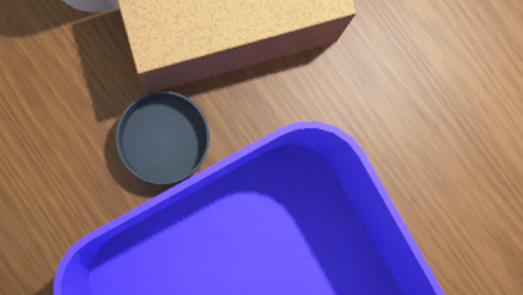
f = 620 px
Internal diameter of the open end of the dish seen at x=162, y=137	0.070 meters
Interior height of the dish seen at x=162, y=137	0.017 meters
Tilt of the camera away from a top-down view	8 deg
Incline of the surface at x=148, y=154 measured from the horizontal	0 deg
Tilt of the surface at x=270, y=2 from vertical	90 deg
